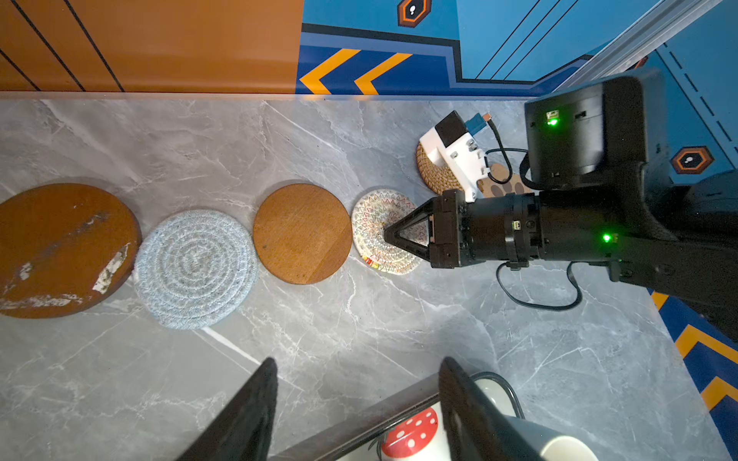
Report the distance the rattan round lies ahead of the fingertips along the gripper's heading. Use a full sentence. Answer: The axial distance from the jaws to the rattan round is 12.1 in.
Which way should the end effector shift to line up with the rattan round, left or right? Use a full sentence. Answer: The side of the gripper that the rattan round is on is the right.
Find the left/right offset of the worn brown disc at (63,249) relative to the tips of the gripper. Use a full sentence. Answer: The left-right offset of the worn brown disc at (63,249) with respect to the end effector is 9.8 in left.
In the direction the fingers point, how far is the worn brown disc at (63,249) ahead of the jaws? Use a full sentence. Answer: Moving straight along its axis, the tool tip reaches the level of the worn brown disc at (63,249) after 5.1 in.
Depth of the smooth brown disc at (302,233) from the viewer? Use a full sentence. Answer: The depth of the smooth brown disc at (302,233) is 11.3 in.
By how much, and which way, is the smooth brown disc at (302,233) off to the side of the gripper? Use a full sentence. Answer: The sideways correction needed to align the end effector with the smooth brown disc at (302,233) is 2.4 in left.
